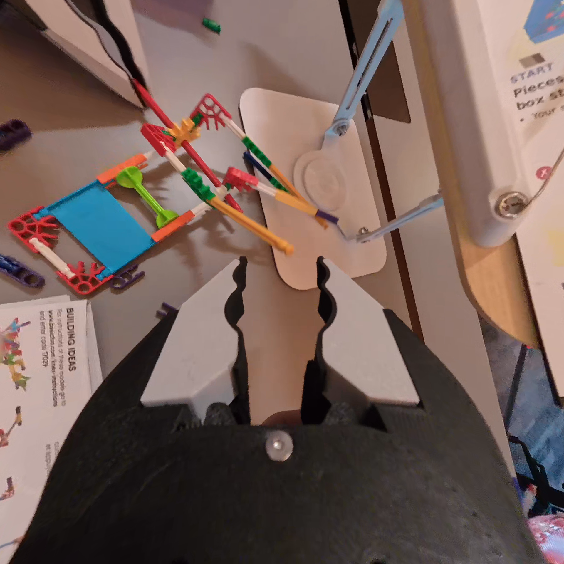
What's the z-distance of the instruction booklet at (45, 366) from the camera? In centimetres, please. roughly 14.4 cm
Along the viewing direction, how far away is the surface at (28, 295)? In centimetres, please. roughly 15.8 cm
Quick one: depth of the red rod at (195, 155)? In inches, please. roughly 7.8 in
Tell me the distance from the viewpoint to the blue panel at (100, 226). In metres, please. roughly 0.175 m
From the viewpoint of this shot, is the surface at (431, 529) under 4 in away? yes
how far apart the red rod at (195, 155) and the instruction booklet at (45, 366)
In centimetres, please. roughly 18.1 cm
